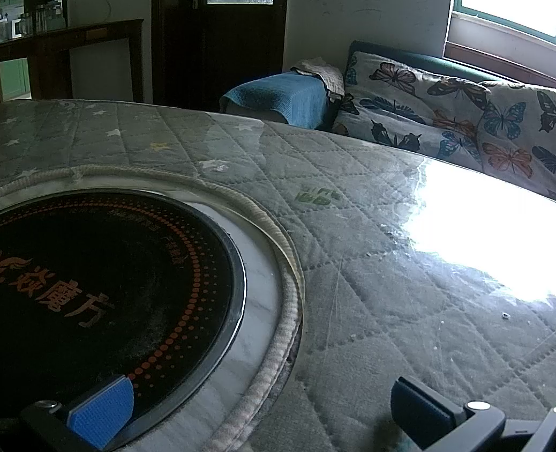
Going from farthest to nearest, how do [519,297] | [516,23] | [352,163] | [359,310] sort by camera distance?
[516,23] > [352,163] > [519,297] > [359,310]

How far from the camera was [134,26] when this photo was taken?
7.137ft

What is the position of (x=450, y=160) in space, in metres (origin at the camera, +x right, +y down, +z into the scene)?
(0.637, -0.261, 1.387)

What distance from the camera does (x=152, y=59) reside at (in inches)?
90.59

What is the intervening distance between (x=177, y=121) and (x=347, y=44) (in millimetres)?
1616

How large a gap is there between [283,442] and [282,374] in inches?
1.33

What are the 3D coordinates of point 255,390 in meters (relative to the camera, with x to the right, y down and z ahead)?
(-0.009, 0.066, 0.153)

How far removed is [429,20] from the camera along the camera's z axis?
160.2 cm

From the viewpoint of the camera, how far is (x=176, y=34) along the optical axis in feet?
7.55

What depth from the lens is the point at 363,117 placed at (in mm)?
1488

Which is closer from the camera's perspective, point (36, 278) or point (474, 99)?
point (36, 278)

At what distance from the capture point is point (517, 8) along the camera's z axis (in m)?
1.90

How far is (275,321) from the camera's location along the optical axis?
0.19 m

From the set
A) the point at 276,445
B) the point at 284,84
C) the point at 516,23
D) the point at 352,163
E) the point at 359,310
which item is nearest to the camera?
the point at 276,445

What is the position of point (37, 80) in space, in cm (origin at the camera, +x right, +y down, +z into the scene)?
(-190.0, -125.5, 267.8)

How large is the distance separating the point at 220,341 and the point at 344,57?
1914mm

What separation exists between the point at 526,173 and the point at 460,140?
0.30m

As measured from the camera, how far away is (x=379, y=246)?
0.830 ft

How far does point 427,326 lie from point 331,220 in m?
0.11

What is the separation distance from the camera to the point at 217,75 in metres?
2.39

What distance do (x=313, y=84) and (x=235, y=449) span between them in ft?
4.66

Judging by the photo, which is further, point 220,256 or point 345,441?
point 220,256

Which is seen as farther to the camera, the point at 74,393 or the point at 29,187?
the point at 29,187
